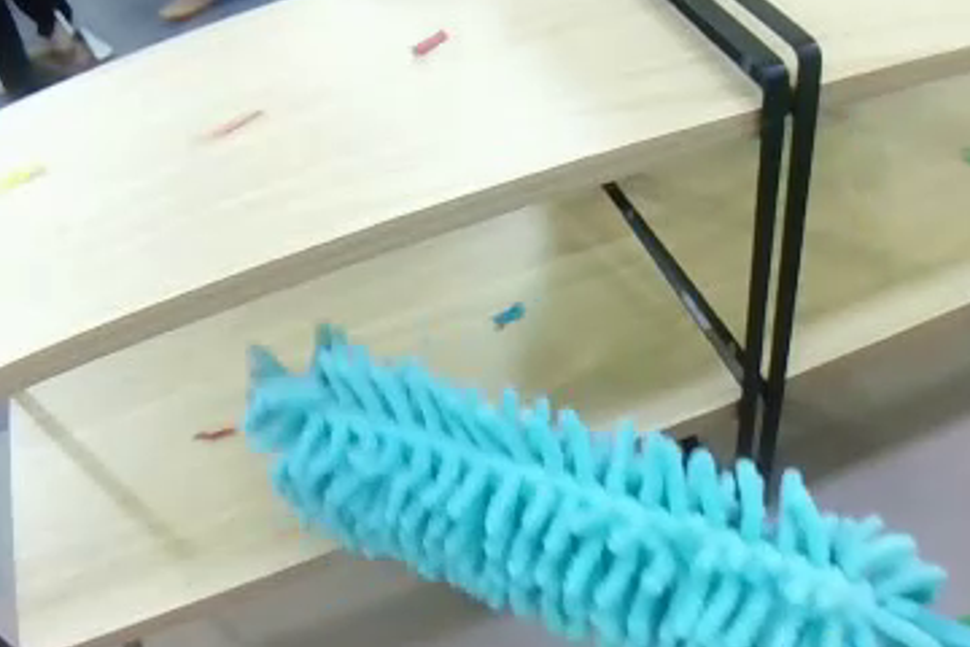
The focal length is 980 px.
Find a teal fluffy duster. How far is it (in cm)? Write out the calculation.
Pixel: (645, 551)
Edge pixels: (571, 637), (656, 436)
Size in the image = sqrt((656 - 571)**2 + (637 - 436)**2) = 218 px
True size ~ 7.6 cm
Distance = focal length * true size / size in the image = 980 * 7.6 / 218 = 34.2 cm
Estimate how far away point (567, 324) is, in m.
0.541
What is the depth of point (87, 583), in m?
0.481
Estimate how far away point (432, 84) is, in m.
0.383
